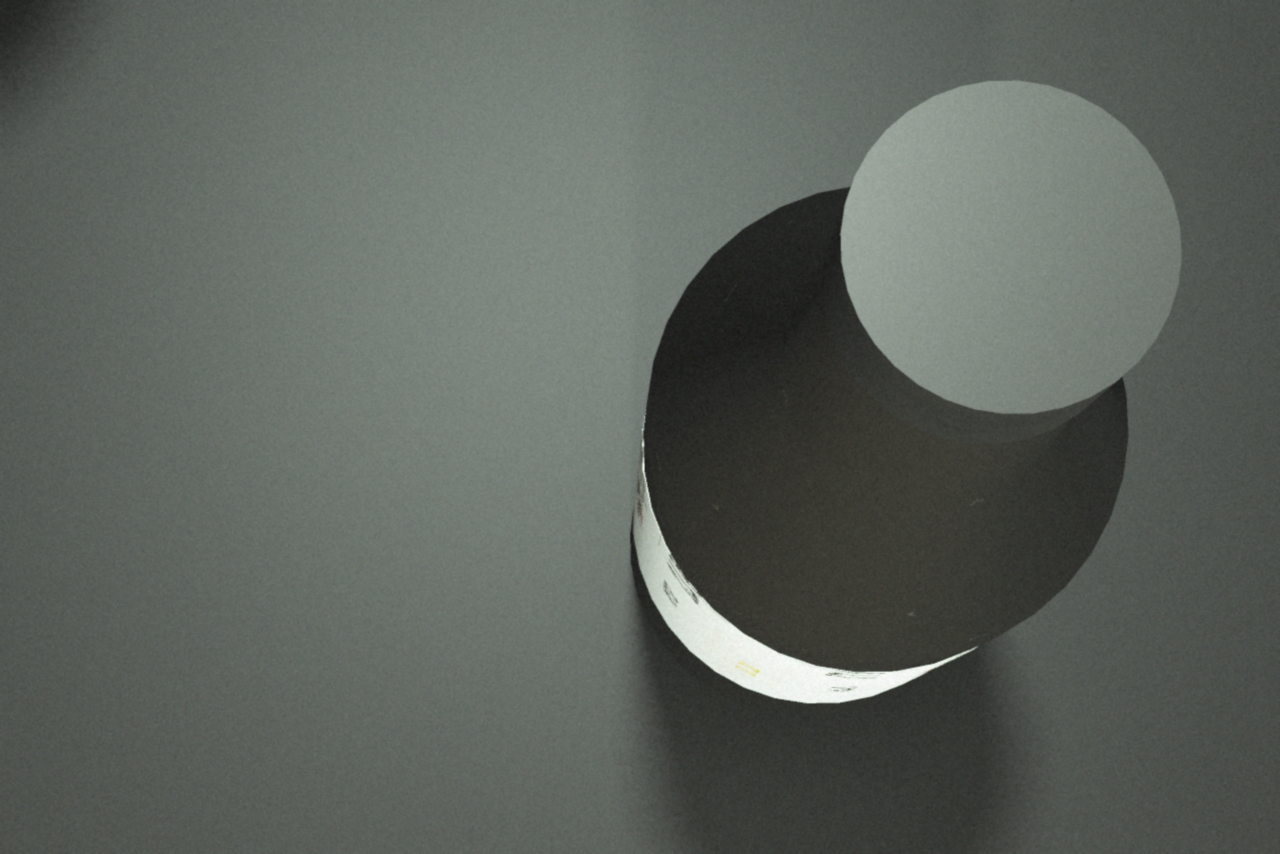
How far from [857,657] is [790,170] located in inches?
6.68

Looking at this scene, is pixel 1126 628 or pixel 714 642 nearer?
pixel 714 642

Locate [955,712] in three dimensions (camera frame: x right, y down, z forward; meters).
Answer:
(0.056, 0.050, 0.444)

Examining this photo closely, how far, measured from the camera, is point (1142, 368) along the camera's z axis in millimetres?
455

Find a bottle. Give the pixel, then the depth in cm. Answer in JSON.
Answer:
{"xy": [902, 401], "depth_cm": 22.8}

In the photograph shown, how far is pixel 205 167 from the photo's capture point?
1.501ft

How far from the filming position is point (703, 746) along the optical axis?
442 mm

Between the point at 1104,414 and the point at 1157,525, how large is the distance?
0.162m

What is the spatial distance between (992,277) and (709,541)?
90mm

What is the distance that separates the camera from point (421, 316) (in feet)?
1.489

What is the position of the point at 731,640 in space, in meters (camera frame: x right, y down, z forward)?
(0.013, 0.029, 0.347)

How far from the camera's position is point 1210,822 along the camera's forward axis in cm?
44.2

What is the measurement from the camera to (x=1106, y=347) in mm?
219

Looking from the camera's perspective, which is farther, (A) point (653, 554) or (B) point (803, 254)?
(A) point (653, 554)

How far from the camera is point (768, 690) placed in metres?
0.394

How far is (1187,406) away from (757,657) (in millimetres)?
138

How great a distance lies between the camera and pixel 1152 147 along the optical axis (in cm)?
46.2

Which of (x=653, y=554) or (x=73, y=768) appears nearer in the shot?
(x=653, y=554)
